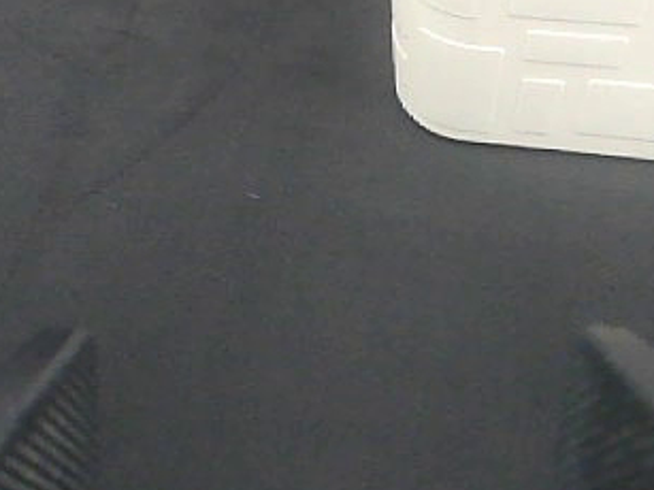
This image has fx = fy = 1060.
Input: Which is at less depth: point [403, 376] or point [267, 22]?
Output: point [403, 376]
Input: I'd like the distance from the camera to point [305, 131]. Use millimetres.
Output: 455mm
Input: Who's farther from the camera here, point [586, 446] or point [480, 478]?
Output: point [480, 478]
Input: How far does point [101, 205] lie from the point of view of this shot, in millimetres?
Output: 434mm
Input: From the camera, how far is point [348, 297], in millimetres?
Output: 411mm
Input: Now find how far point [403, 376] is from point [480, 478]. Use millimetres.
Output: 44mm
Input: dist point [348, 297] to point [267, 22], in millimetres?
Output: 151mm
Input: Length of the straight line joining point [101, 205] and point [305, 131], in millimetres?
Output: 91mm
